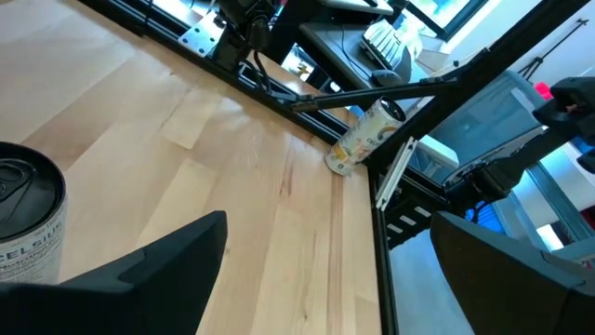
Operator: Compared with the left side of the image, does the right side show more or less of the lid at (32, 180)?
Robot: less
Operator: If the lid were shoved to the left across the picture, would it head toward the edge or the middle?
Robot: the edge
